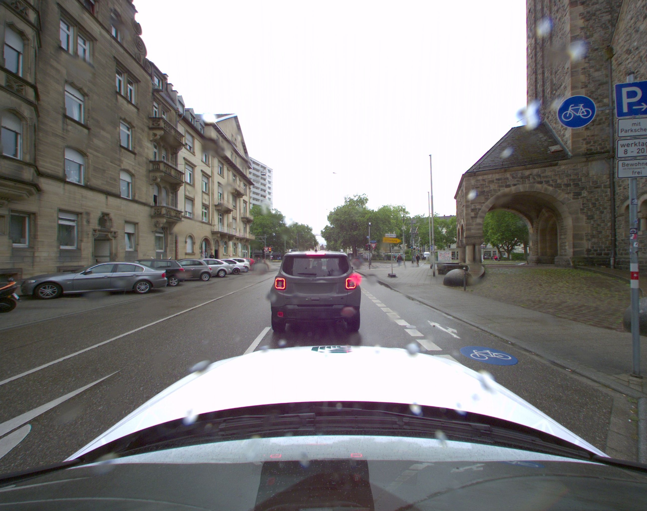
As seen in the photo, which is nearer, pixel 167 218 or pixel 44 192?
pixel 44 192

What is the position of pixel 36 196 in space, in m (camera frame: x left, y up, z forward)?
(14.43, 2.80, 11.97)

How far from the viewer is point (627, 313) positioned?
15.1ft

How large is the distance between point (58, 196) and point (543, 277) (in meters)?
25.0

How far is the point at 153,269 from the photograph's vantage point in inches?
440

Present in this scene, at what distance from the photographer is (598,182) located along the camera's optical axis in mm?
13582

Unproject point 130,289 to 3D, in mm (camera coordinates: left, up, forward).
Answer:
(8612, -1544, 10583)

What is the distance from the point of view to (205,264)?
16870 mm

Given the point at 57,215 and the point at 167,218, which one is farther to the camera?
the point at 167,218

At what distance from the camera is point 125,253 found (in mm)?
17374

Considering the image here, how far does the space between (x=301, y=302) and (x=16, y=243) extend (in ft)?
52.5

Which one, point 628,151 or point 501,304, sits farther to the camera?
point 501,304

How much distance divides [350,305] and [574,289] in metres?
9.01

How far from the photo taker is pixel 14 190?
10.5 metres

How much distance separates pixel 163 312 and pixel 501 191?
18774mm

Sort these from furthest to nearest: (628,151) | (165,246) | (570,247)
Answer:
(165,246), (570,247), (628,151)

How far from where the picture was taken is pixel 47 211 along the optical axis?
12.5m

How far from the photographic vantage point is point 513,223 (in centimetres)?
5506

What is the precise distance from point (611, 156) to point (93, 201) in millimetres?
21726

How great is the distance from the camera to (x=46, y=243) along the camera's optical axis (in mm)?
12449

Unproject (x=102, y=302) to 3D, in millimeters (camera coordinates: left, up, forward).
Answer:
(8243, -1764, 8860)

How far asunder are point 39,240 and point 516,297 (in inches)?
836

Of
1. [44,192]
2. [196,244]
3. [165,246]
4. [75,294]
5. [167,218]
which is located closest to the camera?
[75,294]
